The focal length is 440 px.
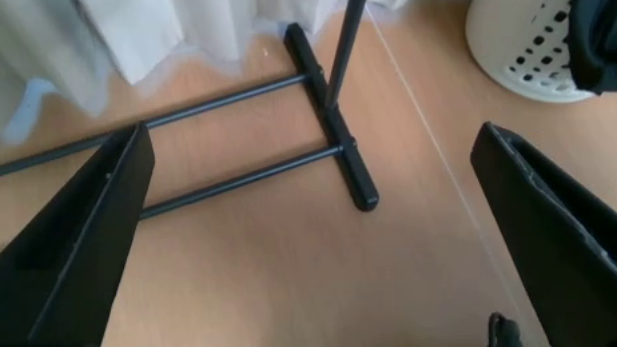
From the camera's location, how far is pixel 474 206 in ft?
2.67

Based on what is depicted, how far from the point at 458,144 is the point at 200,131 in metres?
0.50

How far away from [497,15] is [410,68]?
18.7cm

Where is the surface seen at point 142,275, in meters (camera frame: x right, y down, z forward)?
(-0.282, 0.173, 0.726)

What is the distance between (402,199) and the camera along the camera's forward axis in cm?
80.9

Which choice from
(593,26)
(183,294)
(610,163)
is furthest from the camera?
(610,163)

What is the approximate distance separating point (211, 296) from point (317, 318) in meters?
0.18

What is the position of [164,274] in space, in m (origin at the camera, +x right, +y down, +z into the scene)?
(-0.244, 0.171, 0.730)

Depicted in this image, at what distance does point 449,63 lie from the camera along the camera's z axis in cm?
92.4

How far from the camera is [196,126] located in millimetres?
828

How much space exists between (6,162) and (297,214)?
0.55 meters

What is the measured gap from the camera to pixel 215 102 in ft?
2.71

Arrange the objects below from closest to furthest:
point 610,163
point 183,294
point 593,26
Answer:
point 593,26, point 183,294, point 610,163

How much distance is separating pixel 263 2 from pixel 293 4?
0.06m

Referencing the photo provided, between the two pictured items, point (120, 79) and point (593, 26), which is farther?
point (120, 79)

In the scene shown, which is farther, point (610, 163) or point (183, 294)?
point (610, 163)

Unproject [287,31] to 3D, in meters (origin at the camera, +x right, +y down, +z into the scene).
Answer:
(-0.044, -0.296, 0.893)

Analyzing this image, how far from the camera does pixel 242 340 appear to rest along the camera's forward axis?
2.310 ft

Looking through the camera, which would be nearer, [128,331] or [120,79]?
[128,331]

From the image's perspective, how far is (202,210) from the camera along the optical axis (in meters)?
0.77

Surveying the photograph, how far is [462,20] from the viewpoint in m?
0.97

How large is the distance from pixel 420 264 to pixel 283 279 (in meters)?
0.24

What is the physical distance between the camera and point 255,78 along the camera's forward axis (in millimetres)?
879
